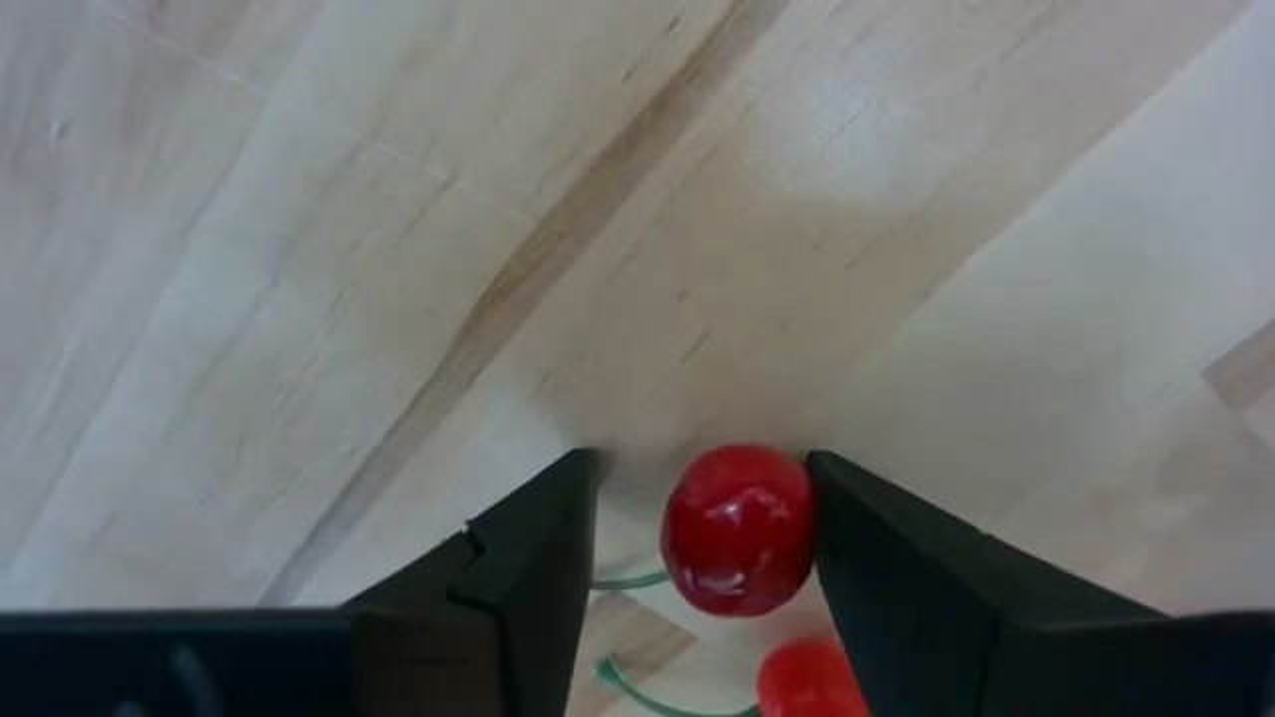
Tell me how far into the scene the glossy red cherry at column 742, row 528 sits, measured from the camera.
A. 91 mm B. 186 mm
A.

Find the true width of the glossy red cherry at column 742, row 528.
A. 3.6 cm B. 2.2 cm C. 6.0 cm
B.

